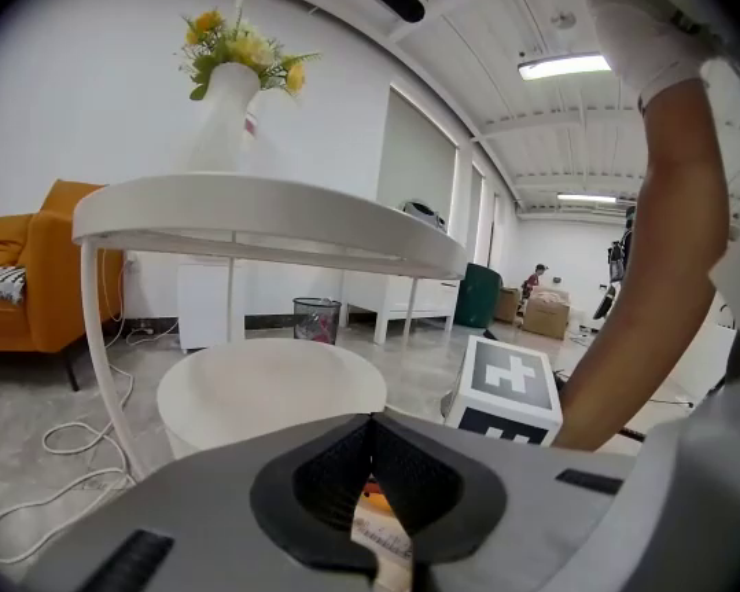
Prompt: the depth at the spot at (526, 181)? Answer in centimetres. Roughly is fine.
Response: Looks like 328 cm.

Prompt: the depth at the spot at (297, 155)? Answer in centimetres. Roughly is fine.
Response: Looks like 122 cm.

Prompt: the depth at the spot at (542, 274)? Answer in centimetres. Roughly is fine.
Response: Looks like 393 cm.

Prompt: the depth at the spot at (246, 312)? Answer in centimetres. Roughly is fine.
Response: Looks like 118 cm.

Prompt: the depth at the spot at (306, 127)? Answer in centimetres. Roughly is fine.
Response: Looks like 122 cm.

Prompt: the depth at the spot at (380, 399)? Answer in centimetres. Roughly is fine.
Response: Looks like 34 cm.

